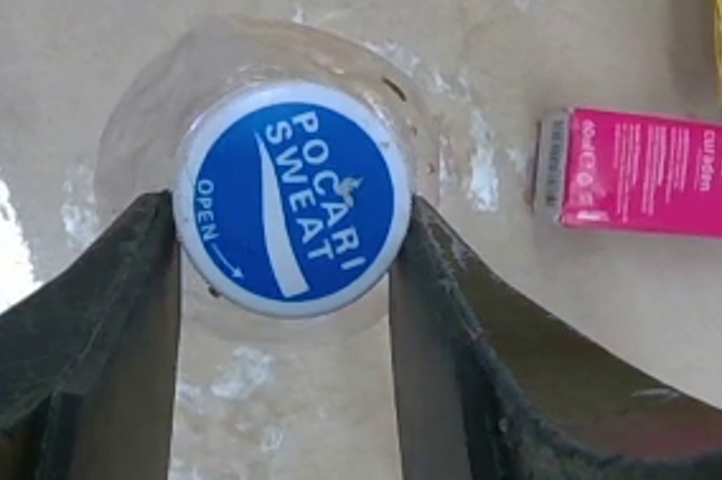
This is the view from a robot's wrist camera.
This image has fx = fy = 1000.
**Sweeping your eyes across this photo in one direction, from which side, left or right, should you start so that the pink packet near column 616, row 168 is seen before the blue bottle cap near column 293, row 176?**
Right

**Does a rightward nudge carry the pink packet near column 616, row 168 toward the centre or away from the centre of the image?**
Away from the centre

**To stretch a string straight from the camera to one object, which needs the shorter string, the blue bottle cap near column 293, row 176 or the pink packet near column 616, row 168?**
The blue bottle cap

